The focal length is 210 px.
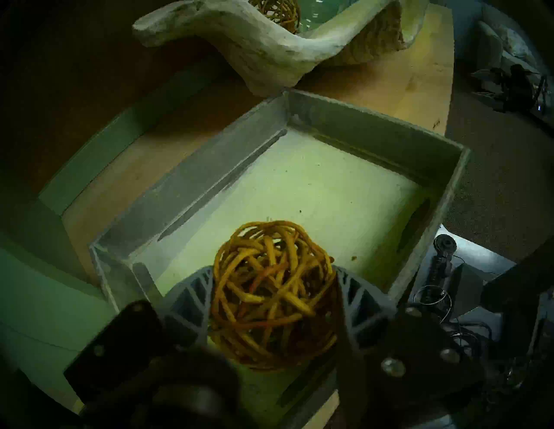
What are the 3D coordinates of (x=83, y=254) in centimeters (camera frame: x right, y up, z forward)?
(-24.4, -5.2, 22.8)

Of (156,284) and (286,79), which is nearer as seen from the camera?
(156,284)

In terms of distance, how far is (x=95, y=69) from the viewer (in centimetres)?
25.7

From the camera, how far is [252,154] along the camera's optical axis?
0.256m

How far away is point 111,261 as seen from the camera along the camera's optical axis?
17.8 centimetres

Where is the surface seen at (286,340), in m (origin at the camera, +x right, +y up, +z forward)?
(0.006, -0.063, 0.100)

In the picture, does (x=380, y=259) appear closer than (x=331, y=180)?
Yes

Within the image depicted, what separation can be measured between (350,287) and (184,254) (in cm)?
15.7

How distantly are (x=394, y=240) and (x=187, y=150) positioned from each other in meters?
0.285

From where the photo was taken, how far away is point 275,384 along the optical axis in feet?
0.417

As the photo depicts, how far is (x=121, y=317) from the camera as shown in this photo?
2.60 inches

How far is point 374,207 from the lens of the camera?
0.187 metres

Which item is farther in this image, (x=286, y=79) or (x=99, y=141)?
(x=99, y=141)

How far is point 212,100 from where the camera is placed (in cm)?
36.8

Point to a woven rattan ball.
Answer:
(271, 294)

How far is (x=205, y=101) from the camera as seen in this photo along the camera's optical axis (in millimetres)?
371

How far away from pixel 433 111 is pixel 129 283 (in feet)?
1.325

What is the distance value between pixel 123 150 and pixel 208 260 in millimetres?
297
